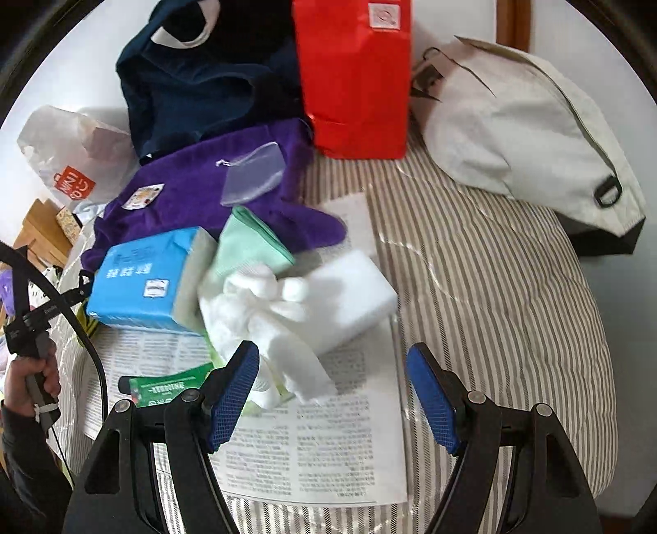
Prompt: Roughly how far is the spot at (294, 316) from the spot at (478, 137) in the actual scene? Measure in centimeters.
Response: 24

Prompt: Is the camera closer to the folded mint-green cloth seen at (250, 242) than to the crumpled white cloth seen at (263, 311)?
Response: nope

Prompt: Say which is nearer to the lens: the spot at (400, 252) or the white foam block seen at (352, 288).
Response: white foam block seen at (352, 288)

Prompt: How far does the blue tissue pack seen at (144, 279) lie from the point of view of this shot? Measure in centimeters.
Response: 17

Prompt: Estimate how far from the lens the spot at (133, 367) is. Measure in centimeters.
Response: 19

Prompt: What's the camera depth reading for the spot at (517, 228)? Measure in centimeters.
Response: 22

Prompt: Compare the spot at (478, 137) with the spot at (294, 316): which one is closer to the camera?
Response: spot at (294, 316)

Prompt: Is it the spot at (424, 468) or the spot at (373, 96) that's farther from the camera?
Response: spot at (373, 96)

